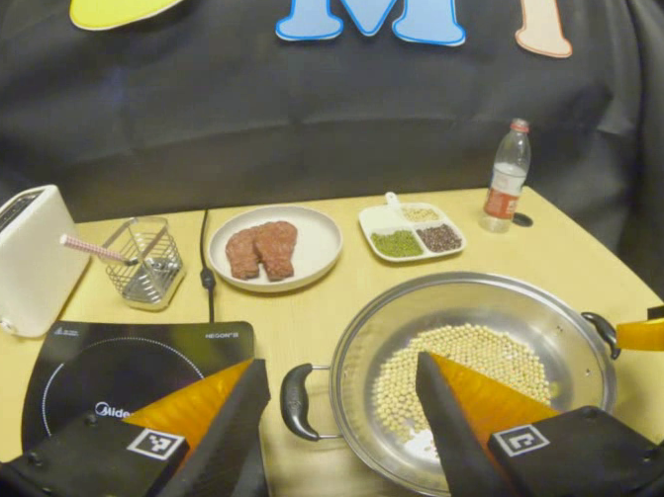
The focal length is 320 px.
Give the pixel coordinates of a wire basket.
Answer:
(147, 261)

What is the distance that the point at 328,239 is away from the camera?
0.519 m

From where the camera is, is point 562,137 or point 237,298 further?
point 562,137

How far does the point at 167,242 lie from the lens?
44.7 cm

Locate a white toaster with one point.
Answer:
(20, 261)

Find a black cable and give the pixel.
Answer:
[209, 282]

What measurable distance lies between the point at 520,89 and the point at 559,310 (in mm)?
541

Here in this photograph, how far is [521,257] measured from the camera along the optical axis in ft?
1.559

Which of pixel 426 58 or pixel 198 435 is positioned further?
pixel 426 58

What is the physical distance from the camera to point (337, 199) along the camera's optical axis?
2.109 ft

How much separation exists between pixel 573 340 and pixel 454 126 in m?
0.493

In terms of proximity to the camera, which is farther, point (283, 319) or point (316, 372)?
point (283, 319)

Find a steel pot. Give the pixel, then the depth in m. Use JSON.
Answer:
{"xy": [543, 329], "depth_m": 0.293}

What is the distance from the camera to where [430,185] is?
0.641 metres

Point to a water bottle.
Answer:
(509,177)

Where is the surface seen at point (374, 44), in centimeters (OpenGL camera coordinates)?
(7.3, 39.5, -43.3)

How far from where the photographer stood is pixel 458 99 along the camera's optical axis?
514mm

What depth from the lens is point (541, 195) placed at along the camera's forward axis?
0.718 m

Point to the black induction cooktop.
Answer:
(119, 360)

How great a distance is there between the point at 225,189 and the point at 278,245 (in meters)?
0.204

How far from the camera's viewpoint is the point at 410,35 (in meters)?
0.427

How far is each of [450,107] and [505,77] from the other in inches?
6.32

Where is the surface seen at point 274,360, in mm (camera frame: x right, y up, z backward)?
(-67, -149, -345)
